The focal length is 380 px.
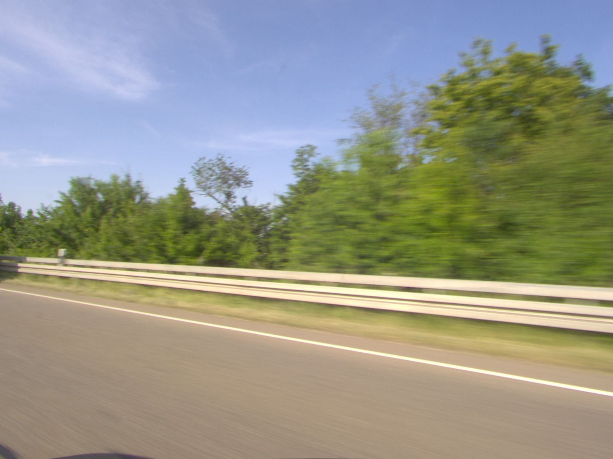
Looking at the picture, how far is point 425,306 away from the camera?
590 cm

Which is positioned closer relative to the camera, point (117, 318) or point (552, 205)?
point (117, 318)

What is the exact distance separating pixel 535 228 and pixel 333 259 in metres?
4.86

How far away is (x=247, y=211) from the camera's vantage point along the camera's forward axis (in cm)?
2998

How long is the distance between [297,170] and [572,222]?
20.5 meters

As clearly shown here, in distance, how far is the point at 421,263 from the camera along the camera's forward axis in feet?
29.2

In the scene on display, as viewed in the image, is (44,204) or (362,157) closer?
(362,157)

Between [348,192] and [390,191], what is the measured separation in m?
1.32

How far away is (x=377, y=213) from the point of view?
10.1m

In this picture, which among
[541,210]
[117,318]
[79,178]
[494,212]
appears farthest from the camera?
[79,178]

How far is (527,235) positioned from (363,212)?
4.01 metres

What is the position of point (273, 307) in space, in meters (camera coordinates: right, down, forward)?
(-0.66, 1.52, 7.57)

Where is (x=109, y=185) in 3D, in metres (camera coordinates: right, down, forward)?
(-10.64, -2.28, 20.67)

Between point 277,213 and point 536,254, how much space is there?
1869cm

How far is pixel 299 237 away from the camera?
12256 mm

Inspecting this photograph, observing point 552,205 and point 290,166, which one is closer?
point 552,205

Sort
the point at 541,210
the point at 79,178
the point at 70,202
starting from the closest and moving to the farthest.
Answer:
the point at 541,210, the point at 70,202, the point at 79,178

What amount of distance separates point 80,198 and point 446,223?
1848cm

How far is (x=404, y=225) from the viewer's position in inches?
380

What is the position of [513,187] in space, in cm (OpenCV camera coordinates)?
(503, -97, 900)

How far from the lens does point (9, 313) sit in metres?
7.99

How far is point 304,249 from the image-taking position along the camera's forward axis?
12201mm

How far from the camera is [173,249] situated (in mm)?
14897
